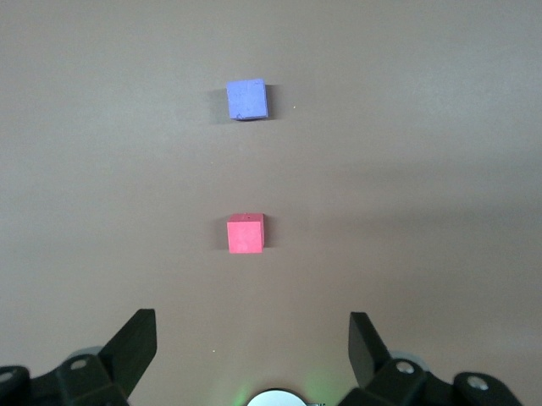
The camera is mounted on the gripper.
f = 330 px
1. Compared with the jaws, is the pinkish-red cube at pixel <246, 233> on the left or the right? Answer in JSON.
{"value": "left"}
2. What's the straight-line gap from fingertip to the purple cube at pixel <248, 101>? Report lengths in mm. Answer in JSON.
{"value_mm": 438}
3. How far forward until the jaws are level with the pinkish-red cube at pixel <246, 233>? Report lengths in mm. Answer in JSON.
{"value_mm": 421}
